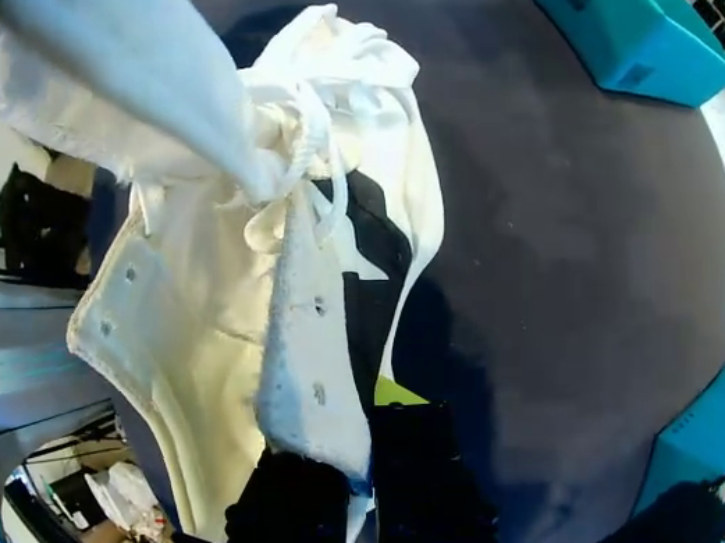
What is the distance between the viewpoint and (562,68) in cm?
20.0

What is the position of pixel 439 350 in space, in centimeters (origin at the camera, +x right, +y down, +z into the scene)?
(5.6, 5.8, 20.6)

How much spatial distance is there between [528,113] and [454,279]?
168 millimetres

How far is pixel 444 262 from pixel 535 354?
0.348 feet

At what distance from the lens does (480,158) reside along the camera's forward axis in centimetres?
20.9

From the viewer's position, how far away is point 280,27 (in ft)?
0.789

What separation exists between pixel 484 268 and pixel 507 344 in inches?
2.44

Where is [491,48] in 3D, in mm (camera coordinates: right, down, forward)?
(131, -225, 211)

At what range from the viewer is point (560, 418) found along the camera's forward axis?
19.0 cm

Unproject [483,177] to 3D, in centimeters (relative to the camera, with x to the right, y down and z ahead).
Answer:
(9.5, -7.3, 20.8)

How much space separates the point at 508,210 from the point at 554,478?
260mm

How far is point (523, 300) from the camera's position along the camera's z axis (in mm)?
200

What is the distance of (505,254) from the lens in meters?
0.203

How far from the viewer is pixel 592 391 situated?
0.187m

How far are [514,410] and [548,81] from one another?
30.8 cm

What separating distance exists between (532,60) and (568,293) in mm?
235

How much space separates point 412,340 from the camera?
0.686ft

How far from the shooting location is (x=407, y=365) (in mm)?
209
